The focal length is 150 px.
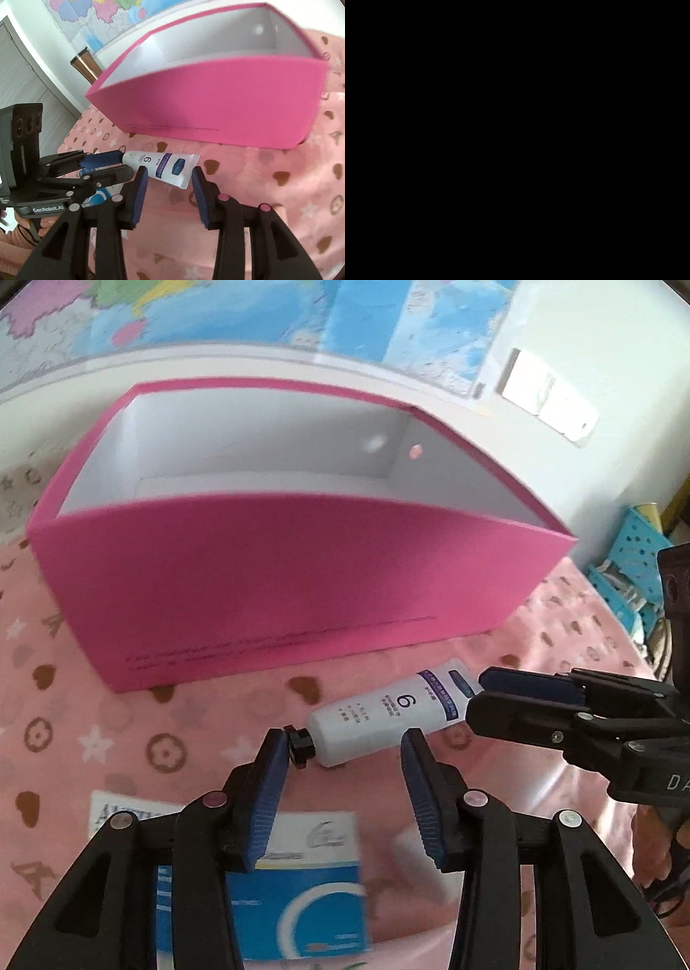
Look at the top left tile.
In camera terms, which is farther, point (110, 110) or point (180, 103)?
point (110, 110)

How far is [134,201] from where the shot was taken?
0.08m

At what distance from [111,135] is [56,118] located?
129.7 centimetres

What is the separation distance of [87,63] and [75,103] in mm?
1068

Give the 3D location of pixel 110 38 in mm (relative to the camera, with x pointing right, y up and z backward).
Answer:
(-229, 376, -407)

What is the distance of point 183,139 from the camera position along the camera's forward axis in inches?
7.63

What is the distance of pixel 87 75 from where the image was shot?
16.88 inches

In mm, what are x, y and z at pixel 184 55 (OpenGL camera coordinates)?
(31, 215, -323)

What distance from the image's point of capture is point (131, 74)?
27.2 cm

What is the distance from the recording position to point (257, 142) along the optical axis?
13.4 cm

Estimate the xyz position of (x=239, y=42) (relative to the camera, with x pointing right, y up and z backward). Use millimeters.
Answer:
(144, 207, -234)

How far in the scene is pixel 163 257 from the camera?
0.367 feet

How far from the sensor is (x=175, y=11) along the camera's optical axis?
254 mm

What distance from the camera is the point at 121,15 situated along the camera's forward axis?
304 mm

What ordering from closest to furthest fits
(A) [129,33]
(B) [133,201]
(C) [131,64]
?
(B) [133,201], (C) [131,64], (A) [129,33]

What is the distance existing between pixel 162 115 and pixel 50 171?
0.16m

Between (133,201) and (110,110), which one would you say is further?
(110,110)

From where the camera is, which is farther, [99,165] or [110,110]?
[110,110]

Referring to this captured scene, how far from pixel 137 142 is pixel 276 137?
20.0 cm

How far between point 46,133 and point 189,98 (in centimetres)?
150.9

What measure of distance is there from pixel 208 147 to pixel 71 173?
0.986 feet

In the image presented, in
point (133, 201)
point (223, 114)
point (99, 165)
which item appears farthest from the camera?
point (99, 165)

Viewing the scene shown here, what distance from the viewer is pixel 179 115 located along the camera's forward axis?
5.86 inches
